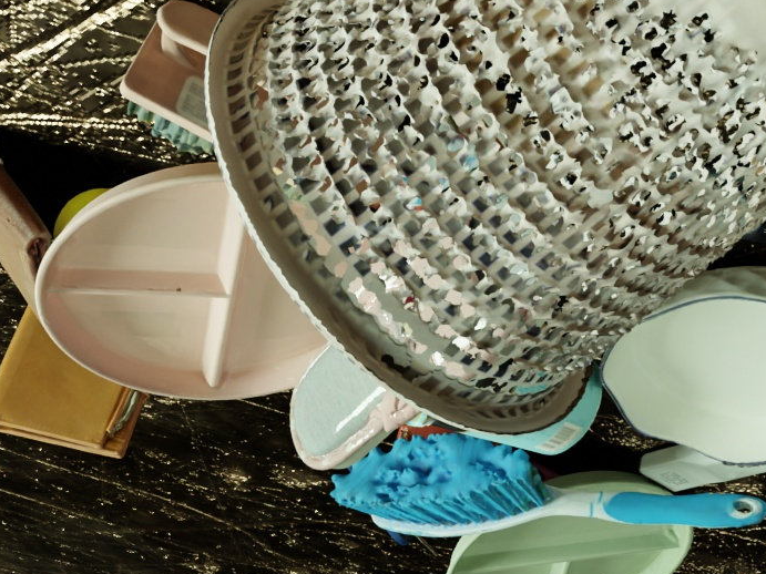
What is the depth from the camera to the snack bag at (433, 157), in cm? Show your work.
Edges: (378, 151), (496, 151)
Physical size across the view ≈ 6.7 cm
Size in the image = 496 − 378 = 118 px
Focal length ≈ 1020 px
Depth = focal length × physical size / size in the image = 1020 × 6.7 / 118 = 57.9 cm
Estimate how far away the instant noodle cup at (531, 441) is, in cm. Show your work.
Edges: (403, 433), (601, 378)
Physical size across the view ≈ 14.1 cm
Size in the image = √((601 − 403)² + (433 − 378)²) = 205 px
Depth = focal length × physical size / size in the image = 1020 × 14.1 / 205 = 70.2 cm
